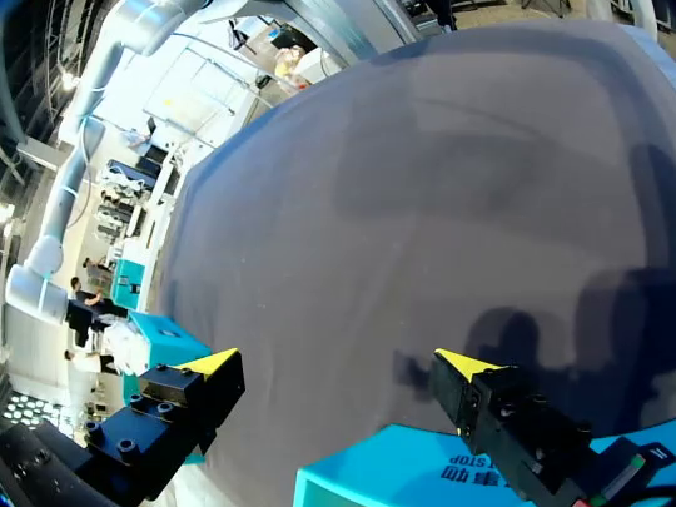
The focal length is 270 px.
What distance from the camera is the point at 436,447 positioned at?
0.17 meters

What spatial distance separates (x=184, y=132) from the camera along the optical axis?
3.01 meters

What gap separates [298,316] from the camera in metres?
0.36

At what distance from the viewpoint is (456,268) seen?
253 mm

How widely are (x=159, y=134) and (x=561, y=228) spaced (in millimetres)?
5015

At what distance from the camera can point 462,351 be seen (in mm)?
224

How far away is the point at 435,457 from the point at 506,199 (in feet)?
0.84

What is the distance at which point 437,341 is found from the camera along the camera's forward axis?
0.24m

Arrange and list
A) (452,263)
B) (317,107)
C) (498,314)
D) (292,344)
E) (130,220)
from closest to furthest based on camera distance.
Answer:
1. (498,314)
2. (452,263)
3. (292,344)
4. (317,107)
5. (130,220)

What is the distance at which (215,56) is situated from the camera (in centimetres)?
242.2

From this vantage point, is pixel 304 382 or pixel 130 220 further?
pixel 130 220

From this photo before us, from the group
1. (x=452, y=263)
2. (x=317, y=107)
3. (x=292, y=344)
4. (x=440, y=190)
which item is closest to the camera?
(x=452, y=263)

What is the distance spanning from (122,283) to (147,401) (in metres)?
1.64

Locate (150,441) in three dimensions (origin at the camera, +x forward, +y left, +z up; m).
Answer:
(0.038, 0.044, -0.044)

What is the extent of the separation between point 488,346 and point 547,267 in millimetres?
95

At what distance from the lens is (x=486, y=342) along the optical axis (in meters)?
0.21

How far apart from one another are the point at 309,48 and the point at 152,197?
9.978 ft

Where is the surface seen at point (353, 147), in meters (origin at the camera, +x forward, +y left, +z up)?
(0.400, -0.025, 0.170)

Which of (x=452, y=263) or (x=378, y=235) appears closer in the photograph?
(x=452, y=263)

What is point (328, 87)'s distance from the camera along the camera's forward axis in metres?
0.52

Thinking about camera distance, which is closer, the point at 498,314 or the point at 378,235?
the point at 498,314

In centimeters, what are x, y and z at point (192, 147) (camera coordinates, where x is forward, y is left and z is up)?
(362.2, 239.3, 174.7)

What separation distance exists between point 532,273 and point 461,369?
19.4 centimetres
